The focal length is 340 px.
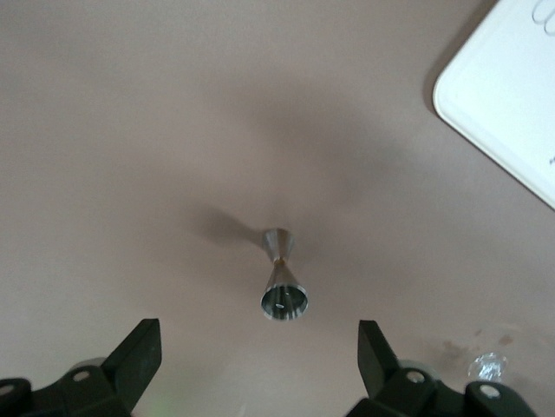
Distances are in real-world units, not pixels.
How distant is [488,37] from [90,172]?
1.463 feet

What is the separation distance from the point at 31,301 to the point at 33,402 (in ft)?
1.437

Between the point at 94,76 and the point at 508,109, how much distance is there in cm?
44.3

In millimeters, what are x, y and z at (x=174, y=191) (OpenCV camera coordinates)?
(-123, -24, 392)

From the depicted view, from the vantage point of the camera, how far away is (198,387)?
0.544 metres

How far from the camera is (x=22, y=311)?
45.4 centimetres

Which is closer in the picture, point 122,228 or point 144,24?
point 144,24

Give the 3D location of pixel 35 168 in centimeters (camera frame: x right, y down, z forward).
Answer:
(-27.1, -4.8, 36.8)

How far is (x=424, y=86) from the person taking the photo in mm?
358

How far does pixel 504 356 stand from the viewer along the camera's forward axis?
562 mm

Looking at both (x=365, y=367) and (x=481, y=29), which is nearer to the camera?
(x=365, y=367)

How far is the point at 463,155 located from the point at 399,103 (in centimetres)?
10.6

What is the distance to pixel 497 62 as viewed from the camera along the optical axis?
0.350m

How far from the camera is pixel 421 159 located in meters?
0.395

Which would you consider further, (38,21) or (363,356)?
(38,21)

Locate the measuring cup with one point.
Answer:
(282, 282)

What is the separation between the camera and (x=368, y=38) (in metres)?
0.333

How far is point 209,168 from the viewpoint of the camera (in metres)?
0.383
